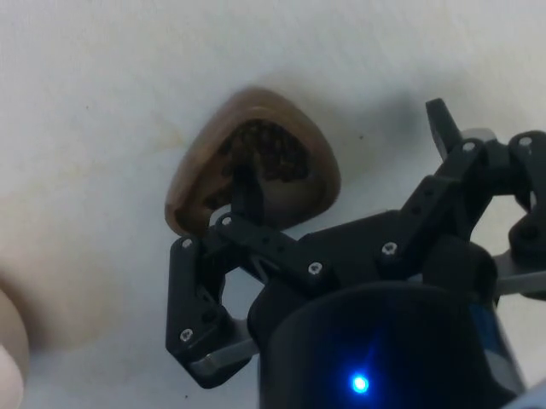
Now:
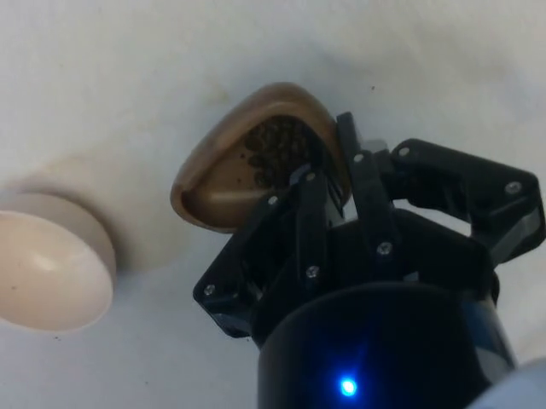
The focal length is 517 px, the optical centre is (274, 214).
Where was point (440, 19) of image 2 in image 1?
[448, 59]
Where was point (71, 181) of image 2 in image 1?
out of view
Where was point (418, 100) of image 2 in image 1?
[413, 153]
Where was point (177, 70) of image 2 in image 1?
[117, 106]
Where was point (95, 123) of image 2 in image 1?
[3, 169]
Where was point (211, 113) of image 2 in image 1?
[159, 161]
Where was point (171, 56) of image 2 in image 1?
[109, 89]
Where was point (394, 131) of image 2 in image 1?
[383, 186]
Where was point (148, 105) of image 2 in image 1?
[75, 148]
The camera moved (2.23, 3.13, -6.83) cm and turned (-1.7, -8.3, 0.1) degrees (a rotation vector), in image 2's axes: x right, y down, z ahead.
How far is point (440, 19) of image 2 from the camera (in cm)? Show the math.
Match in image 1: (448, 59)
Lens distortion: small
Corrected for the turn = (448, 59) rotated by (1.7, 8.3, -0.1) degrees = (538, 31)
Parallax in x = 538 - 440 = 98 px
Pixels from centre = 538 - 274 = 264 px
Depth = (focal length * move right - pixels from centre * move ahead) / parallax = (517 * 2.23 - 264 * (-6.83)) / 98 = (1152.91 - (-1803.12)) / 98 = 2956.03 / 98 = 30.2 cm
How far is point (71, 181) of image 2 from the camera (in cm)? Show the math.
Match in image 1: out of view, so can't triangulate
Depth ~ 38.7 cm
